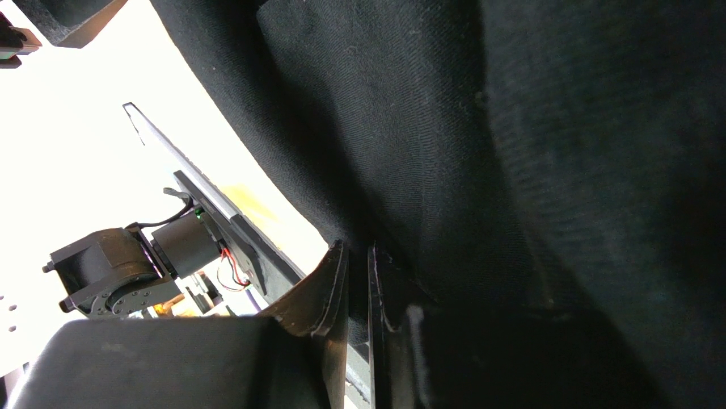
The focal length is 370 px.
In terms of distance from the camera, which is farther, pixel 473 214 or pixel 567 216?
pixel 473 214

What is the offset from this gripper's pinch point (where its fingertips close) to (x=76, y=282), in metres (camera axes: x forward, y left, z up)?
(0.184, 0.260, -0.056)

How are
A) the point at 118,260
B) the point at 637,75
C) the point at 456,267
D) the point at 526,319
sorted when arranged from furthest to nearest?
the point at 118,260 → the point at 456,267 → the point at 637,75 → the point at 526,319

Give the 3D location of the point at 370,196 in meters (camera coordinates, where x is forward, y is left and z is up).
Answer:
(0.133, -0.004, 0.002)

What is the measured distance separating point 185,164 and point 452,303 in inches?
14.75

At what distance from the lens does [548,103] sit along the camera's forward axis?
6.5cm

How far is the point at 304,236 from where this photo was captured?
0.231 meters

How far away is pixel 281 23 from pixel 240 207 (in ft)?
0.731

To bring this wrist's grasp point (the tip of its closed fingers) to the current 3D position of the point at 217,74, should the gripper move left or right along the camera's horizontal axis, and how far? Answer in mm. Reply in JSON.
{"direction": "left", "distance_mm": 53}

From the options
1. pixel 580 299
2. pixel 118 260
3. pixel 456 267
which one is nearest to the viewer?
pixel 580 299

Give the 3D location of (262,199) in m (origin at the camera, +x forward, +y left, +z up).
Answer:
(0.261, 0.068, 0.003)

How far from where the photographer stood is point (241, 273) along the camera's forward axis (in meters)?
0.438

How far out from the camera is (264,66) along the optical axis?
0.137m

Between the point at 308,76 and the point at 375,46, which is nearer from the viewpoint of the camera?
the point at 375,46

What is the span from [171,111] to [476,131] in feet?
1.117

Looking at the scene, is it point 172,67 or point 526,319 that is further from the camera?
point 172,67

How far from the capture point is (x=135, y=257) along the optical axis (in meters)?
0.361

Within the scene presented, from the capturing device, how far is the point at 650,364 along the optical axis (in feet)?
0.227

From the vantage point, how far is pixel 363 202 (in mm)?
137

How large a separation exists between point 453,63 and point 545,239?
43 mm

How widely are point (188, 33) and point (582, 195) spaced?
5.57 inches

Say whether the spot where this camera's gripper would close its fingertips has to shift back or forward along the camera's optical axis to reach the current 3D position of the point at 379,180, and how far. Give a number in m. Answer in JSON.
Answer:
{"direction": "back", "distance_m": 0.025}

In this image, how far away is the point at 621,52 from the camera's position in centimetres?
5.5

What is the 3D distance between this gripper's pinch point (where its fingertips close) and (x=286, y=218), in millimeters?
104

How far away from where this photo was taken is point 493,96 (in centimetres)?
7.6

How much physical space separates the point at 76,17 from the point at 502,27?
188mm

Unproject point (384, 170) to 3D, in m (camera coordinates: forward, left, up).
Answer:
(0.119, -0.009, 0.011)
